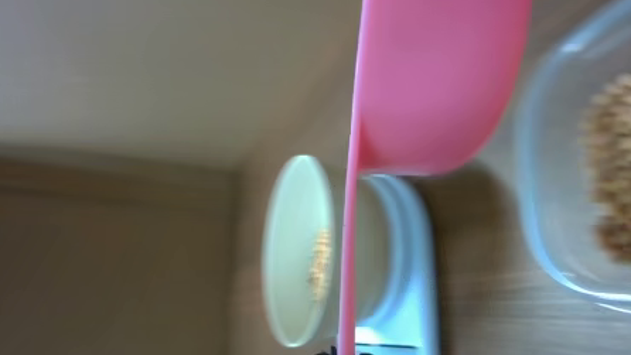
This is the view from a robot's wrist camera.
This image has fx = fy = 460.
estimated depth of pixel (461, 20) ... 0.092 m
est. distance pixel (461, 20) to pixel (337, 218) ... 0.251 m
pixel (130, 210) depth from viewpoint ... 1.122 m
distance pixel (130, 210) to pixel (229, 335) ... 0.382 m
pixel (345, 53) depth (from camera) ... 0.622 m
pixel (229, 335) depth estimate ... 1.084 m
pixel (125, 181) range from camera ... 1.134 m
